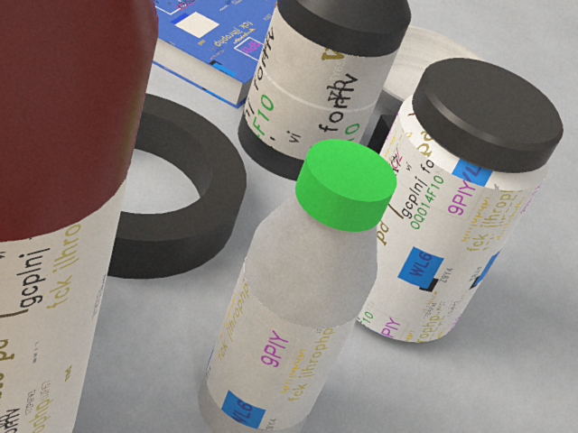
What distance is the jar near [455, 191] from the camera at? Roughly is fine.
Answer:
Approx. 0.35 m
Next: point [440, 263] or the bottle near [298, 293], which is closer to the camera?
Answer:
The bottle near [298, 293]
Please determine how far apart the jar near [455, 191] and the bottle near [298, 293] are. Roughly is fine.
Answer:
Approx. 0.09 m
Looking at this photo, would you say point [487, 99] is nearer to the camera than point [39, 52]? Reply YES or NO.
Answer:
NO
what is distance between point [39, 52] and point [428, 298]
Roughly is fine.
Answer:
Approx. 0.26 m
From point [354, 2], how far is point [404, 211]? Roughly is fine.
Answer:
Approx. 0.11 m
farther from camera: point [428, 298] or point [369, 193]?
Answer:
Point [428, 298]
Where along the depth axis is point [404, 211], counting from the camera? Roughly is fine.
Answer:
Approx. 0.36 m
